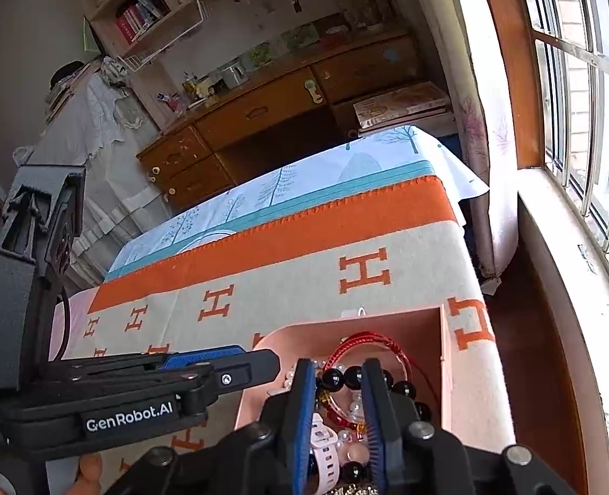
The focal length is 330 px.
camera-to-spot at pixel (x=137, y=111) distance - 135.2 centimeters
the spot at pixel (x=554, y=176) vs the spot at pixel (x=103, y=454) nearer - the spot at pixel (x=103, y=454)
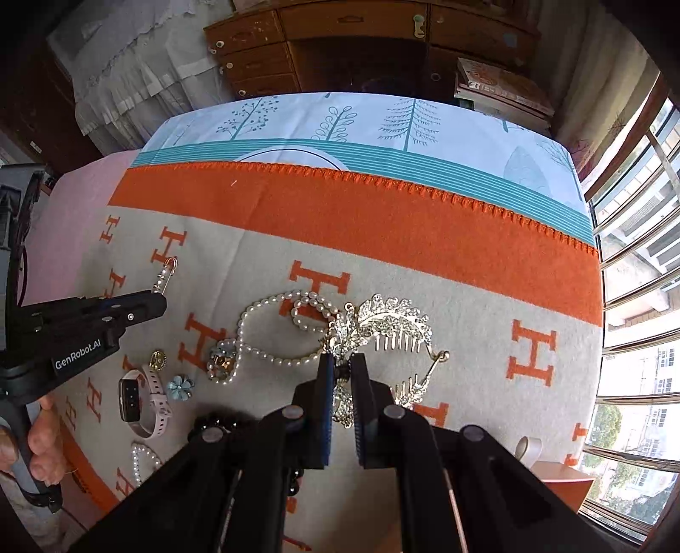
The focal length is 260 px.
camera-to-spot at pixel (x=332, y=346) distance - 13.3 centimeters
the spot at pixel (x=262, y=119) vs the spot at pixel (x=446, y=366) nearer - the spot at pixel (x=446, y=366)
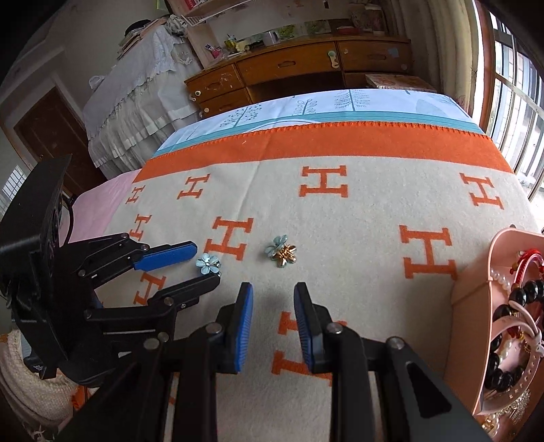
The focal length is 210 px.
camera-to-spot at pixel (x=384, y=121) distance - 21.6 centimeters
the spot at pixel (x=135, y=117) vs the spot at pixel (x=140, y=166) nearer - the spot at pixel (x=135, y=117)
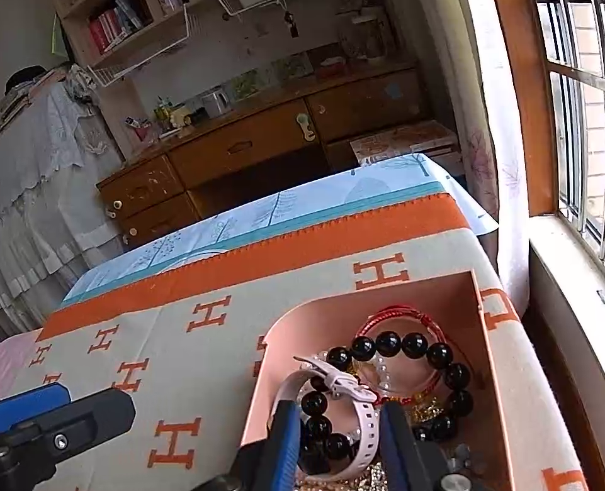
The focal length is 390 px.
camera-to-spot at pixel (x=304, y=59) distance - 150.5 centimeters
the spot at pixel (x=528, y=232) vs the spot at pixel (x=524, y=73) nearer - the spot at pixel (x=524, y=73)
